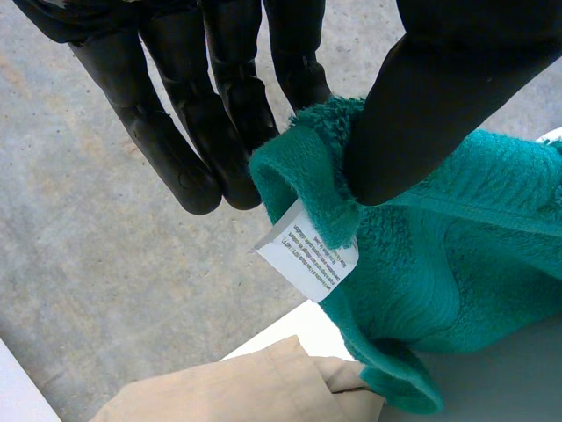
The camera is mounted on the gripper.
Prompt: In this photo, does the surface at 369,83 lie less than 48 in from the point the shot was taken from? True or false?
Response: True.

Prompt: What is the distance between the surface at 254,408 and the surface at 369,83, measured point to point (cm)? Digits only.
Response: 65.5

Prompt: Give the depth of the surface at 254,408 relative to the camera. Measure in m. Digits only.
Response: 0.257

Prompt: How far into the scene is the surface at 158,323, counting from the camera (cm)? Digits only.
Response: 60.1

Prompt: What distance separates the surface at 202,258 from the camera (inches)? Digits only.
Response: 24.5

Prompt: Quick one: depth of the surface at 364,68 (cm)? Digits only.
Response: 71.7

